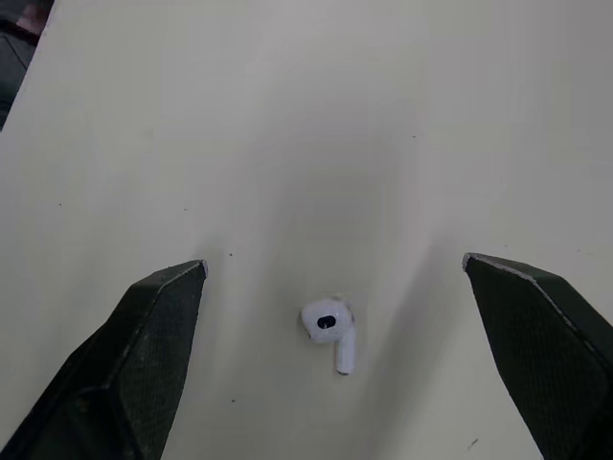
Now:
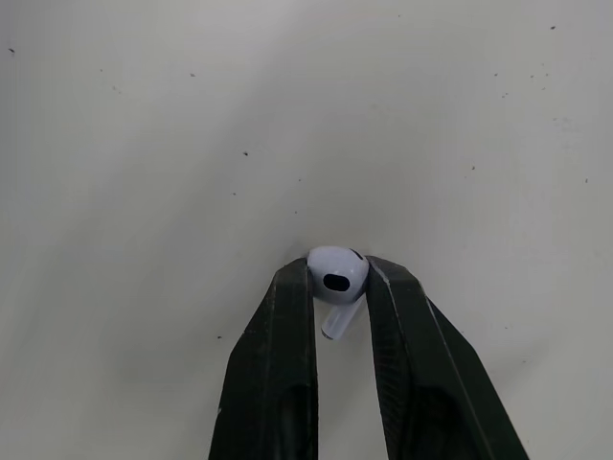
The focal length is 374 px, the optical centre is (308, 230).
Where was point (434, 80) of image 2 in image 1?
[369, 169]
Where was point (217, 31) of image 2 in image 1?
[207, 161]
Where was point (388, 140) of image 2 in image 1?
[345, 217]
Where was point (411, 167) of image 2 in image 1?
[366, 233]
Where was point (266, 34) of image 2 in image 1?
[243, 158]
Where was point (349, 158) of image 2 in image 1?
[318, 235]
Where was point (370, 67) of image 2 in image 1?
[321, 168]
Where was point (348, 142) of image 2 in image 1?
[315, 223]
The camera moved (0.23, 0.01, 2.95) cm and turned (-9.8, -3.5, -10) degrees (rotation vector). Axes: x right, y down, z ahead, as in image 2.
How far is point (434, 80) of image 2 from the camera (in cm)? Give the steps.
In image 1: (369, 169)
Lens distortion: small
Corrected for the turn = (369, 169) rotated by (9.8, 3.5, 10) degrees = (412, 114)
Parallax in y = 114 − 80 = 34 px
Pixels from centre = 114 − 230 = -116 px
Depth = (focal length × move down − pixels from centre × move ahead) / parallax = (374 × 0.01 − (-116) × 2.95) / 34 = (3.74 − (-342.2)) / 34 = 345.94 / 34 = 10.2 cm
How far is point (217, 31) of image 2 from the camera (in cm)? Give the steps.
In image 1: (207, 161)
Lens distortion: small
Corrected for the turn = (207, 161) rotated by (9.8, 3.5, 10) degrees = (246, 78)
Parallax in y = 78 − 31 = 47 px
Pixels from centre = 78 − 230 = -152 px
Depth = (focal length × move down − pixels from centre × move ahead) / parallax = (374 × 0.01 − (-152) × 2.95) / 47 = (3.74 − (-448.4)) / 47 = 452.14 / 47 = 9.6 cm
